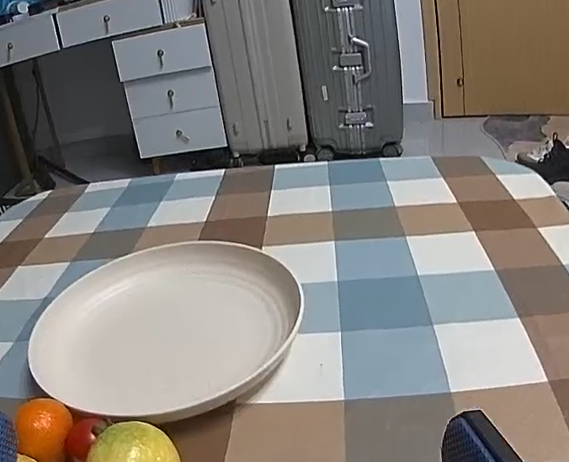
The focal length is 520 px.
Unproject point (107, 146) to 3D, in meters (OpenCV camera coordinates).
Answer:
(-0.824, -0.411, 2.316)

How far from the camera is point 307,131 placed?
6.153 feet

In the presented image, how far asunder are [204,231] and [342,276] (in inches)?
6.54

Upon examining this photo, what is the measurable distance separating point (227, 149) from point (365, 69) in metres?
0.599

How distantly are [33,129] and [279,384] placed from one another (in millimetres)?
2351

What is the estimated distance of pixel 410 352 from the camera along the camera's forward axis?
32.5 cm

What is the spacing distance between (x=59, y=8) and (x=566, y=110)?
230.2 centimetres

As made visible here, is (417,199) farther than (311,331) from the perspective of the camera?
Yes

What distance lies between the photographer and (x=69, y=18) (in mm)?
1657

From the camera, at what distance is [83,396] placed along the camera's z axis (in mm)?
306

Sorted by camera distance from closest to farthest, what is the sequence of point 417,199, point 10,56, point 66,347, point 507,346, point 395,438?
point 395,438 → point 507,346 → point 66,347 → point 417,199 → point 10,56

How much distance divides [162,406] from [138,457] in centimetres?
8.1

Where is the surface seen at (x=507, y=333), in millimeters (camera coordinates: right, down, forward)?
(155, 67, 328)

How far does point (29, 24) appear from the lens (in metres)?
1.650

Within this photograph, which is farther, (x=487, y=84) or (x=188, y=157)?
(x=487, y=84)

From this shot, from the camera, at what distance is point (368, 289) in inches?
15.50

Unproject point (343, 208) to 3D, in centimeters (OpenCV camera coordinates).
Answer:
(6.1, -2.3, 52.6)

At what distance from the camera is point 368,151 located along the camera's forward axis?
6.084ft

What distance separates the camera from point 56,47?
1.690 metres

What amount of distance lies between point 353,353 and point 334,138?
1571mm

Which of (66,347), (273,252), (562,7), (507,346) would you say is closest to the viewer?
(507,346)

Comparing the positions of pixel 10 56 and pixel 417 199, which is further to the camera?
pixel 10 56

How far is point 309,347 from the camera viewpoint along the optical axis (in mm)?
342
